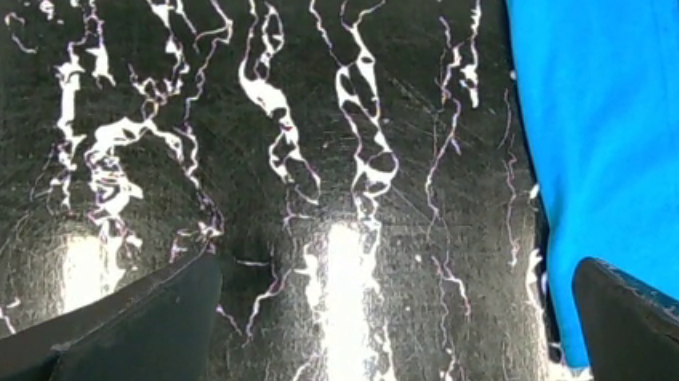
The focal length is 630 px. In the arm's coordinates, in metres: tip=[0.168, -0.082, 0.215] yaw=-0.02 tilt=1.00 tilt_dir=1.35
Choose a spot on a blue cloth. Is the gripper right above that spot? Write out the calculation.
Blue cloth: pixel (652, 69)
Where the gripper would land: (290, 266)
Offset right in the image ≈ 0.239 m
Offset up in the image ≈ 0.134 m
Image right, in the arm's axes = (cos(yaw), sin(yaw)) = (cos(-0.02), sin(-0.02)) = (1.000, -0.020)
Image up, in the arm's axes = (-sin(yaw), cos(yaw)) = (0.020, 1.000)
Move = offset right × image right + offset up × image up = 0.239 × (1.000, -0.020) + 0.134 × (0.020, 1.000) = (0.242, 0.129) m
New position = tip + move = (0.168, -0.082) + (0.242, 0.129) = (0.410, 0.047) m
Distance to move = √(0.242² + 0.129²) = 0.274 m
Lined up (within 0.02 m)? 0.274 ≥ 0.02, so no
